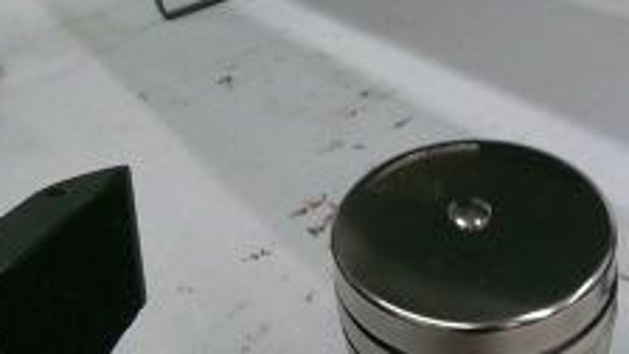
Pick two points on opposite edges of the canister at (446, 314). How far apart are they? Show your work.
Physical span ≈ 3.6 cm
Edge pixels: (341, 314), (613, 314)
Apparent span = 613 − 341 = 272 px
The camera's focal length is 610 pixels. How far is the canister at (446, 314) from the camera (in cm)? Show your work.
Distance = focal length × physical span ÷ apparent span = 610 × 3.6 ÷ 272 = 8.1 cm
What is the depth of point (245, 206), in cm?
22.3
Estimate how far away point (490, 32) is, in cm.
31.9
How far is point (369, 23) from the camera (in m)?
0.348
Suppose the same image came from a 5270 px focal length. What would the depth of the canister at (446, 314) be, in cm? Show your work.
Distance = focal length × physical span ÷ apparent span = 5270 × 3.6 ÷ 272 = 69.8 cm
